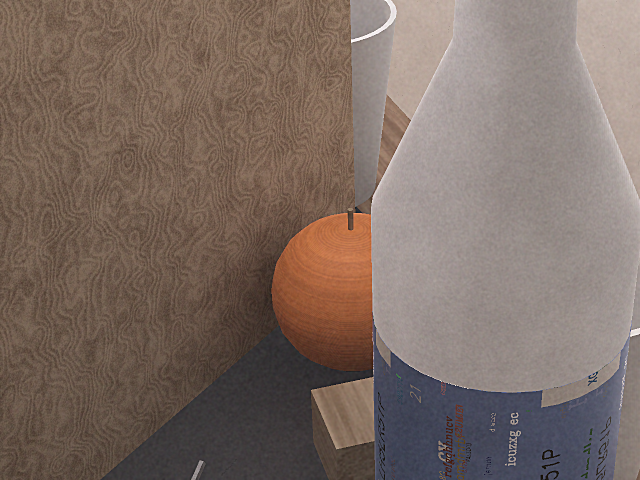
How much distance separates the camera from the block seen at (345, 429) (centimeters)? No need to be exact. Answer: 53 centimetres
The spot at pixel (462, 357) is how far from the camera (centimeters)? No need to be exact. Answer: 35 centimetres
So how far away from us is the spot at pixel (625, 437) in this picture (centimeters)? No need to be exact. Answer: 49 centimetres
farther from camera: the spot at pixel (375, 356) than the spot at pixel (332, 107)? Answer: no
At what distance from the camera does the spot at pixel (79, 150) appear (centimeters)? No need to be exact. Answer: 48 centimetres
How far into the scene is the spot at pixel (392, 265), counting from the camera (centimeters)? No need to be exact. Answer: 36 centimetres
